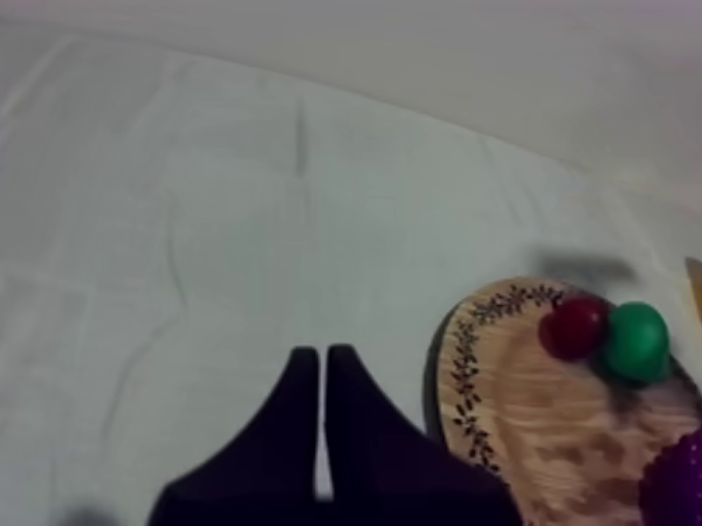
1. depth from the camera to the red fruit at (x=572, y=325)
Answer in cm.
approx. 39.5 cm
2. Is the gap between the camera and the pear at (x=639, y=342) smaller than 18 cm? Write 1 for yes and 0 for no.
0
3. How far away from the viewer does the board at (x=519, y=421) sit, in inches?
approx. 13.9 in
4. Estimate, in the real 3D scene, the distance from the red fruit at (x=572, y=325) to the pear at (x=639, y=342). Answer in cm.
approx. 5.8 cm
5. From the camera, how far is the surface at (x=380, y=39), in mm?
approx. 614 mm
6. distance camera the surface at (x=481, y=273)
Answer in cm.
approx. 47.3 cm
